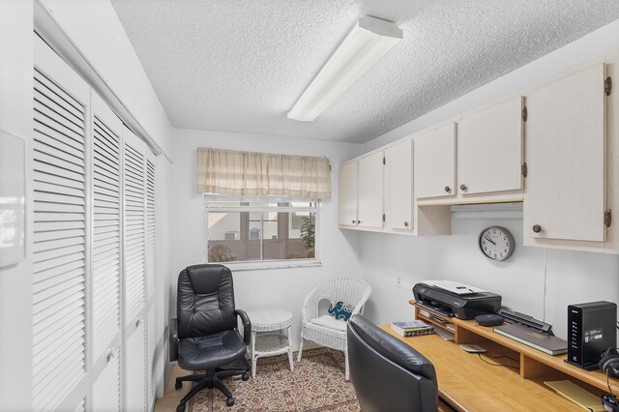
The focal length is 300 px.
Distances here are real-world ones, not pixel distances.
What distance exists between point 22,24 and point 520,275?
245cm

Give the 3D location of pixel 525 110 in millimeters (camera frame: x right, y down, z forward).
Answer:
(1096, -483, 1524)

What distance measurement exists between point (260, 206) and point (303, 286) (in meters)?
1.08

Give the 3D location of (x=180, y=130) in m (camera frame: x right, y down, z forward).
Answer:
(-1.38, -0.81, 3.21)

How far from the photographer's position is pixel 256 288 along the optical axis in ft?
11.2

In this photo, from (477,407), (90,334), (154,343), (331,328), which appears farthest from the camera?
(331,328)

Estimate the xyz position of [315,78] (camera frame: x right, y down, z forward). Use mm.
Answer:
(41, -820, 1938)

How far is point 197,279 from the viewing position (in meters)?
2.90

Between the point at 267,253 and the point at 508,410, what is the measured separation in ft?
8.69

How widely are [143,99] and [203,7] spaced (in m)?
0.79

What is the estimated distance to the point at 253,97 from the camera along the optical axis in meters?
2.34

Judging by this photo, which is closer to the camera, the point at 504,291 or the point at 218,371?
the point at 504,291

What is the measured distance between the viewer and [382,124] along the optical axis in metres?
3.06

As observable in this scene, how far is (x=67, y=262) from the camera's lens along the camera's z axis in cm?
101

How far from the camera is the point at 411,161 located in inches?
94.1

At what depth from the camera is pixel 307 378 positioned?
287 cm

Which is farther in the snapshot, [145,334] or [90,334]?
[145,334]

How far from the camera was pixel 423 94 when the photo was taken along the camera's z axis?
2.30m

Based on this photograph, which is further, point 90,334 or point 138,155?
point 138,155

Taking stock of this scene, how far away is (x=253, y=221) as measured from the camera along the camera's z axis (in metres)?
3.50

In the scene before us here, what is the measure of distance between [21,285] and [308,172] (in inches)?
118

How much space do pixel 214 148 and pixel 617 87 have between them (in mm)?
3073

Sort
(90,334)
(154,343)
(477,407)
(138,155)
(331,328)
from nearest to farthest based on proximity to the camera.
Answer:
(90,334), (477,407), (138,155), (154,343), (331,328)
